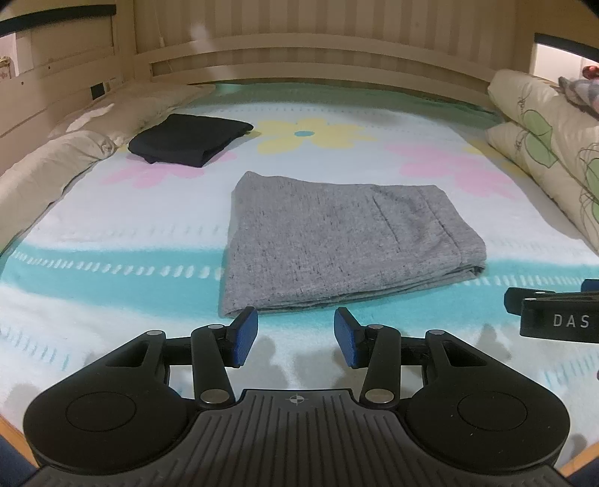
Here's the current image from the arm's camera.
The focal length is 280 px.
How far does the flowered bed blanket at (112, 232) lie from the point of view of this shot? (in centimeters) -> 33.2 centimeters
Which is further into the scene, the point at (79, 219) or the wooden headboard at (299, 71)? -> the wooden headboard at (299, 71)
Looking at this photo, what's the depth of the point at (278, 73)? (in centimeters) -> 95.3 centimeters
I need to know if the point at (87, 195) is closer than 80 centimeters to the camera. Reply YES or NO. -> YES
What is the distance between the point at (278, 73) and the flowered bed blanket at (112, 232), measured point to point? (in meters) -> 0.956 meters
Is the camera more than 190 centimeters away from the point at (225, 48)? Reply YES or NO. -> NO
